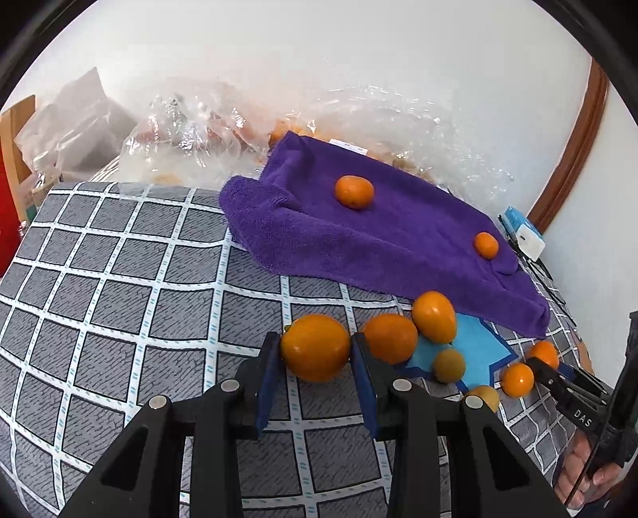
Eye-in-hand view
Measured from the camera, the closer of the point at (369, 369) and the point at (105, 265) is the point at (369, 369).
The point at (143, 134) has a depth from the camera of 7 in.
Out of the point at (379, 228) and the point at (189, 269), closest to the camera is the point at (189, 269).
